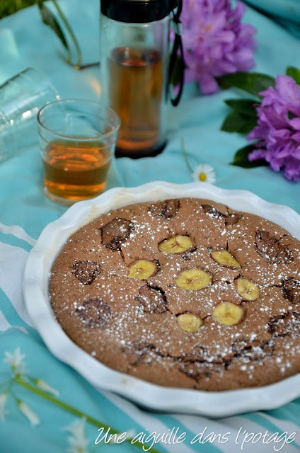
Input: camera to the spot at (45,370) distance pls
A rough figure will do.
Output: About 67 centimetres.
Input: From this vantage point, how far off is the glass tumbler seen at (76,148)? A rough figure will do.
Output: It's 83 centimetres away.
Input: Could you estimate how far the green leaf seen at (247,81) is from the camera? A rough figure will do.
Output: Close to 96 centimetres.
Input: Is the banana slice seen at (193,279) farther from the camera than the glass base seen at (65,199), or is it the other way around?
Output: The glass base, by depth.
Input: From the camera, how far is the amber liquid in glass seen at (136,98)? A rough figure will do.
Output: The amber liquid in glass seen at (136,98) sits about 88 centimetres away.
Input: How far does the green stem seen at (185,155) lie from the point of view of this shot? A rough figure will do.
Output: Depth: 91 centimetres.
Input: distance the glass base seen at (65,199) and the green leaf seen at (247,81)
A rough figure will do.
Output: That's roughly 26 centimetres.
